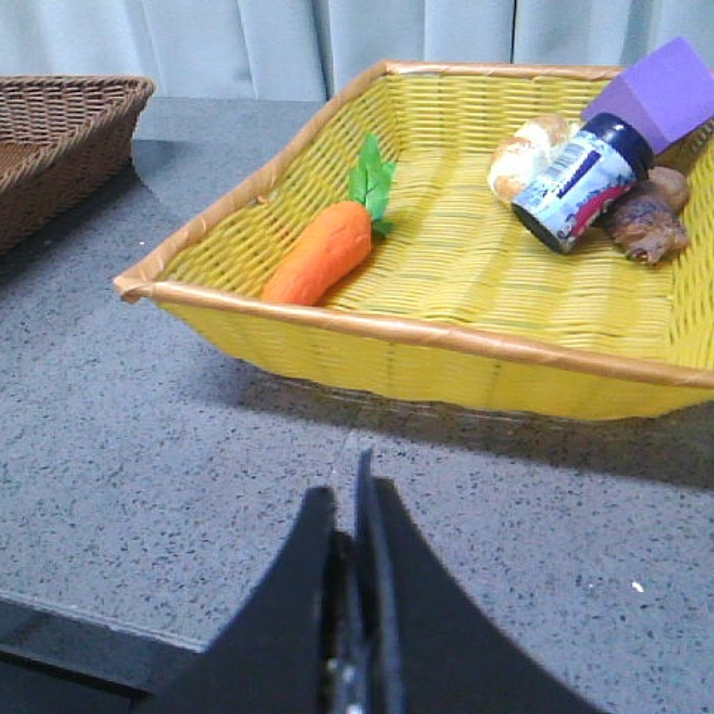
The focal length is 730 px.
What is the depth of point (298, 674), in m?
0.07
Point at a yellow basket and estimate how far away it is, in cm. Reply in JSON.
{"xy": [463, 313], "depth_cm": 42.6}
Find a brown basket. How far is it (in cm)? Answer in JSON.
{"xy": [23, 140], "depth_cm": 71.9}
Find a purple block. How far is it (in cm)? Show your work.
Position in the image: (667, 92)
Edge pixels: (630, 68), (678, 139)
Apparent span = sqrt((678 - 630)^2 + (139 - 68)^2) = 86 px
Physical span ≈ 5.8 cm
Distance = focal length * physical span / apparent span = 730 * 5.8 / 86 = 49.2 cm
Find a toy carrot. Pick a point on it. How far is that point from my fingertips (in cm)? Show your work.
Where the fingertips would meet: pixel (356, 540), depth ≈ 11.7 cm
Toy carrot: pixel (333, 244), depth ≈ 44.2 cm
Forward = object depth - fingertip depth = 44.2 - 11.7 = 32.5 cm
Right of the fingertips ≈ -0.5 cm
Down from the fingertips ≈ -8.9 cm
Distance = sqrt(forward^2 + right^2 + down^2) = sqrt(32.5^2 + (-0.5)^2 + (-8.9)^2) = 33.7 cm
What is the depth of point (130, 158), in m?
0.67
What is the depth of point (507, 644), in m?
0.07
